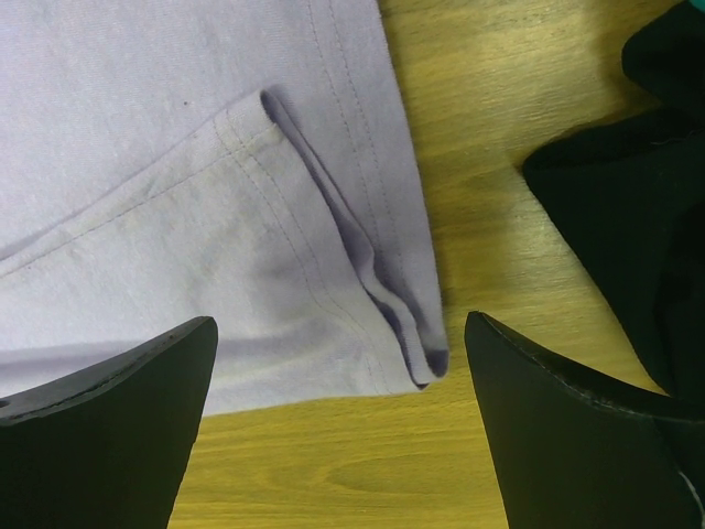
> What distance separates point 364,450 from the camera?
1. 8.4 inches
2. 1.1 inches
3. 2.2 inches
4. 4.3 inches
1. 8.4 inches
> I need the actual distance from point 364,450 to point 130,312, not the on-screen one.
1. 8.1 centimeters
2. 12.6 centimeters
2. 12.6 centimeters
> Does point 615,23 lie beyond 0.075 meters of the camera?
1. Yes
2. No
1. Yes
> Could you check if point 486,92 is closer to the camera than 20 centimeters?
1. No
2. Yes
2. Yes
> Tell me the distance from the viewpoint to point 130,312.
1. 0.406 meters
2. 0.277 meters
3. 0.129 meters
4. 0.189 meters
4. 0.189 meters
